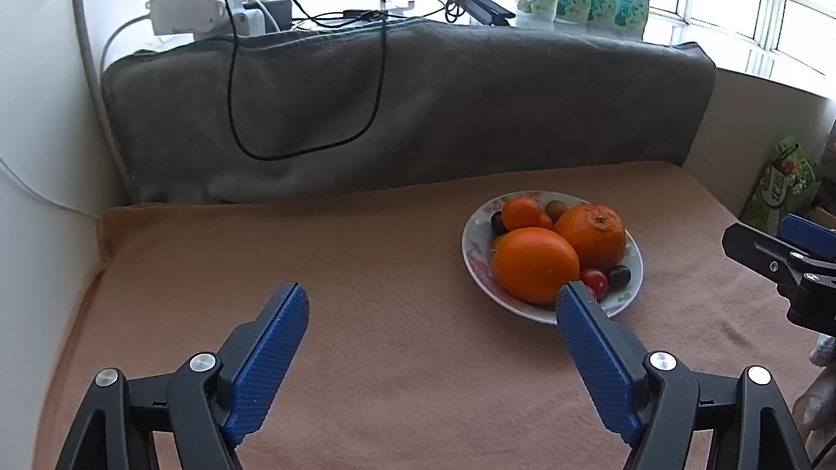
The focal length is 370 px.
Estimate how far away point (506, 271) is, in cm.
29.7
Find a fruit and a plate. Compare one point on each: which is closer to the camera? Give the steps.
Fruit: at (532, 262), depth ≈ 28.8 cm
Plate: at (478, 235), depth ≈ 36.1 cm
Compare the depths: 28.8 < 36.1
Answer: fruit
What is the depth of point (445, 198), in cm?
43.1
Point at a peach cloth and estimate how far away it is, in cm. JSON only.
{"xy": [434, 420], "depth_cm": 22.7}
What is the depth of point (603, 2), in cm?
54.3
